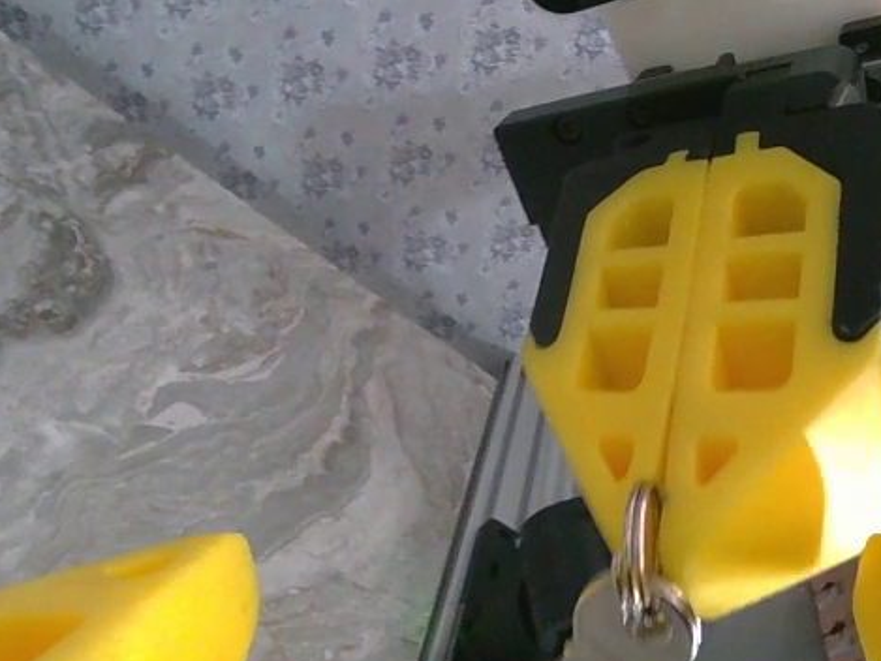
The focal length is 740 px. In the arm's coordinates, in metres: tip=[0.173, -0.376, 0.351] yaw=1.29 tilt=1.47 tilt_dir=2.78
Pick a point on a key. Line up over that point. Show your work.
Key: pixel (607, 654)
Spot straight below the gripper: (554, 575)
Gap right in the image: about 0.008 m
Gap up in the image: about -0.007 m
Image right, in the arm's axes = (cos(yaw), sin(yaw)) = (cos(1.29), sin(1.29)) = (0.277, 0.961)
Image up, in the arm's axes = (-sin(yaw), cos(yaw)) = (-0.961, 0.277)
Move = gap right * image right + gap up * image up = 0.008 * (0.277, 0.961) + (-0.007) * (-0.961, 0.277) = (0.009, 0.006) m
New position = tip + move = (0.173, -0.376) + (0.009, 0.006) = (0.182, -0.370) m
Length of the move = sqrt(0.009^2 + 0.006^2) = 0.011 m
Already lined up (within 0.02 m)? 0.011 < 0.02, so yes
